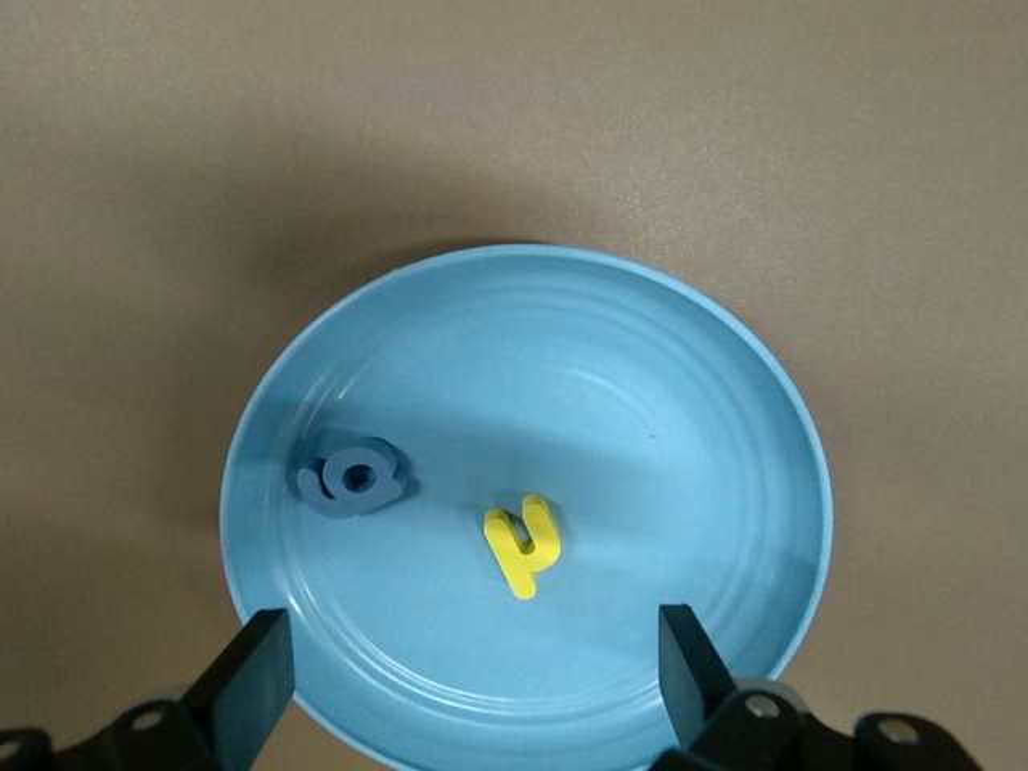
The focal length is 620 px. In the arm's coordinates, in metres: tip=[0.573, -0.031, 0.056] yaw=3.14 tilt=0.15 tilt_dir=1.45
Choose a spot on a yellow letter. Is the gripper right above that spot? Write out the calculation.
Yellow letter: pixel (524, 546)
Going straight down, the gripper lands at: (486, 523)
Offset right in the picture ≈ 0.013 m
Offset up in the picture ≈ -0.011 m
Picture right, in the arm's axes = (cos(yaw), sin(yaw)) = (cos(3.14), sin(3.14)) = (-1.000, 0.002)
Picture up, in the arm's axes = (-sin(yaw), cos(yaw)) = (-0.002, -1.000)
Move = offset right × picture right + offset up × picture up = 0.013 × (-1.000, 0.002) + (-0.011) × (-0.002, -1.000) = (-0.013, 0.011) m
New position = tip + move = (0.573, -0.031) + (-0.013, 0.011) = (0.560, -0.020) m
Length of the move = √((-0.013)² + 0.011²) = 0.017 m
Lined up (within 0.02 m)? 0.017 < 0.02, so yes
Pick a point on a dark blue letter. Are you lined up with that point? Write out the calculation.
Dark blue letter: pixel (352, 477)
Going straight down, the gripper lands at: (486, 523)
Offset right in the picture ≈ -0.045 m
Offset up in the picture ≈ 0.016 m
Picture right, in the arm's axes = (cos(yaw), sin(yaw)) = (cos(3.14), sin(3.14)) = (-1.000, 0.002)
Picture up, in the arm's axes = (-sin(yaw), cos(yaw)) = (-0.002, -1.000)
Move = offset right × picture right + offset up × picture up = -0.045 × (-1.000, 0.002) + 0.016 × (-0.002, -1.000) = (0.045, -0.016) m
New position = tip + move = (0.573, -0.031) + (0.045, -0.016) = (0.618, -0.047) m
Length of the move = √(0.045² + (-0.016)²) = 0.048 m
Lined up (within 0.02 m)? 0.048 ≥ 0.02, so no
